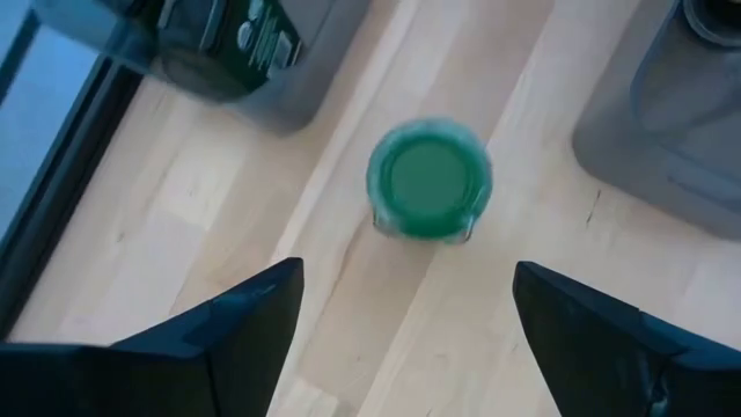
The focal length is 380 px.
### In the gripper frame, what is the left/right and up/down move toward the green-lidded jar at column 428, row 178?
Right: 0.9 centimetres; up: 2.2 centimetres.

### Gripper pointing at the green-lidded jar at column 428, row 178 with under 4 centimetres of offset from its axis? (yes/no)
Yes.

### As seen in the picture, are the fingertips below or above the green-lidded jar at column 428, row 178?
Below.

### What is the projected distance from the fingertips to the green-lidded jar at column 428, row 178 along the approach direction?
3.0 centimetres.

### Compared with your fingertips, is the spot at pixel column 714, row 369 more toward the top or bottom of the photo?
Bottom.

